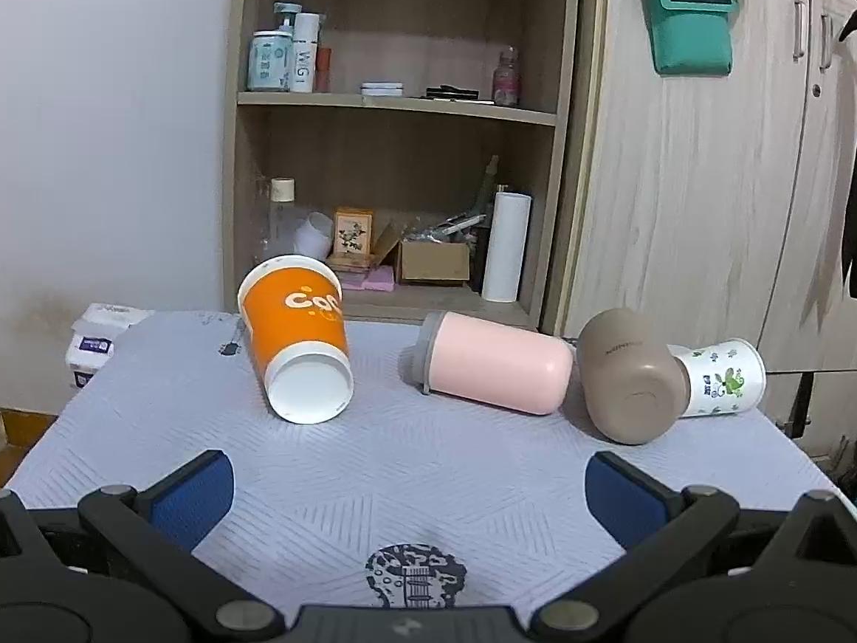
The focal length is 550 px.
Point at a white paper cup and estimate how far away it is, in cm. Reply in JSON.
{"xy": [726, 376], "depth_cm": 39.2}
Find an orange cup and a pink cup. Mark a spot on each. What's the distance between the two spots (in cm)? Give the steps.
Orange cup: at (291, 300), depth ~ 39.9 cm
Pink cup: at (463, 356), depth ~ 39.7 cm
Difference across the image ~ 13.2 cm
Depth difference = 39.9 - 39.7 = 0.2 cm
Straight-line distance = sqrt(difference across the image**2 + depth difference**2) = sqrt(13.2**2 + 0.2**2) = 13.2 cm
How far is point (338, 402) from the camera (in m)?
0.372
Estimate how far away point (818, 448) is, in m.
0.915
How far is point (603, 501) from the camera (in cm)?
12.5
